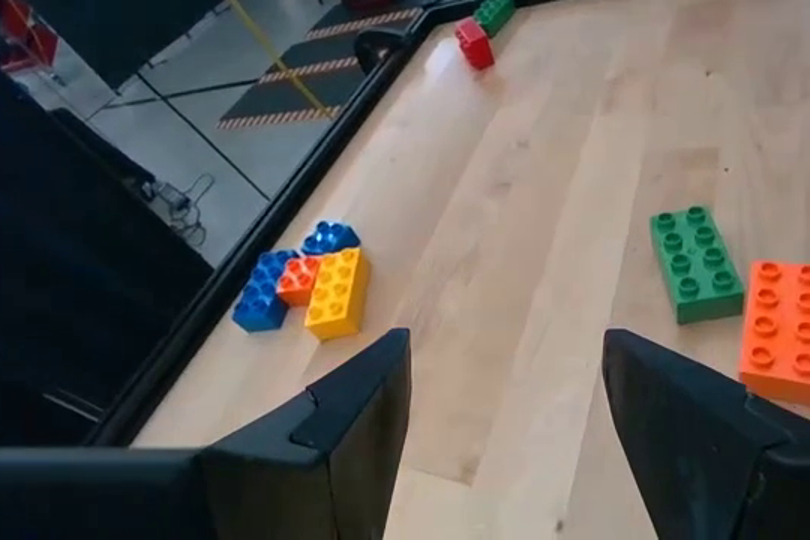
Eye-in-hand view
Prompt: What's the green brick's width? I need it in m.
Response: 0.032

